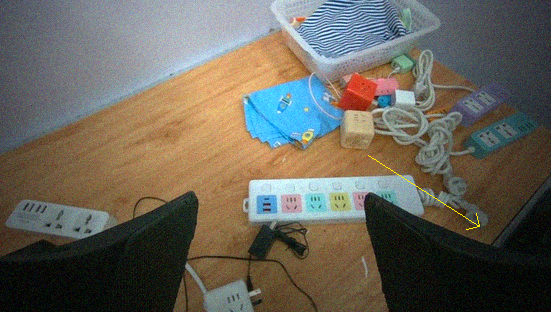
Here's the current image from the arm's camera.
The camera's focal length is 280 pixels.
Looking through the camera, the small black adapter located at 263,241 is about forty-three centimetres away.
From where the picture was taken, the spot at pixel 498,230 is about forty-nine centimetres away.
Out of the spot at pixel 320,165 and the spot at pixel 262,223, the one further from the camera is the spot at pixel 320,165.
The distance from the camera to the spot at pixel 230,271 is forty-five centimetres.
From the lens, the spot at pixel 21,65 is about fifty centimetres away.
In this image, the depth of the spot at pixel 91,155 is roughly fifty-six centimetres.
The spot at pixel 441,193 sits forty-nine centimetres from the camera.
